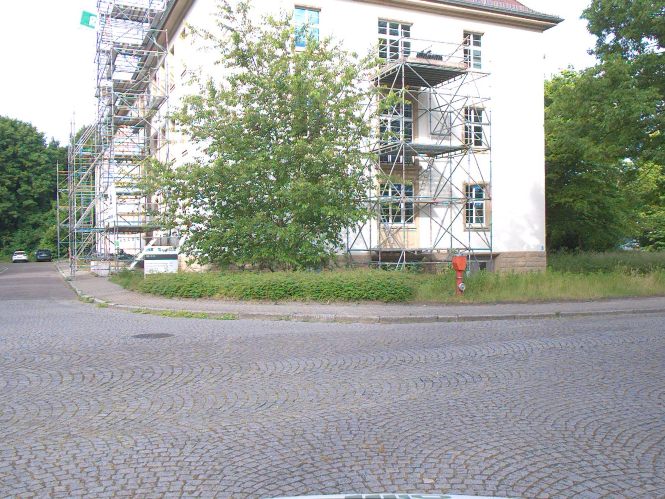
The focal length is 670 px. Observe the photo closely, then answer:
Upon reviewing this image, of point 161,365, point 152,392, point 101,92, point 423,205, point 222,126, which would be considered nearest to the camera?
point 152,392

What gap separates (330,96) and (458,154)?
1196 centimetres

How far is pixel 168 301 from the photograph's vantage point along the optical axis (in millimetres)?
19536

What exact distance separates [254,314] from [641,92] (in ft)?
44.5

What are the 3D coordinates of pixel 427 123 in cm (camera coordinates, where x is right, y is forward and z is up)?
(436, 3054, 550)

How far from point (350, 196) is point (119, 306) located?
31.1 ft

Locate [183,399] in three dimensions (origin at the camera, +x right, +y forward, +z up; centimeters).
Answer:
(-152, 691, -145)

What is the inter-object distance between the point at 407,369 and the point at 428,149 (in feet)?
67.8

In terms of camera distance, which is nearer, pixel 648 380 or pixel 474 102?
pixel 648 380

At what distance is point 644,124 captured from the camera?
21.4 metres

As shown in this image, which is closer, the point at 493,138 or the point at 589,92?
the point at 589,92

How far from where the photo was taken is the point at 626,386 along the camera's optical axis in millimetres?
7020

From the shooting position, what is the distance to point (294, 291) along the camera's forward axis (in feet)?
58.8

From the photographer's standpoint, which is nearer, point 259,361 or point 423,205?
point 259,361

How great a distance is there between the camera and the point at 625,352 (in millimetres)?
9158

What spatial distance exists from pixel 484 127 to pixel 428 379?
1020 inches

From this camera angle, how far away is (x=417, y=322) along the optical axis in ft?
49.5

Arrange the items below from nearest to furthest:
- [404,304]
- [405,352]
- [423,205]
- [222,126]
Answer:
[405,352], [404,304], [222,126], [423,205]

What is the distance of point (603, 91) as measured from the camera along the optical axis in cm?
2274

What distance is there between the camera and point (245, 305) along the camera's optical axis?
17.7 metres

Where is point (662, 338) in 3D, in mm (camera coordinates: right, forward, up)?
(5226, 10416, -1338)

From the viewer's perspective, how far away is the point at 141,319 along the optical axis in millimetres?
15527

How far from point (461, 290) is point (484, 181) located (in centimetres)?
1512
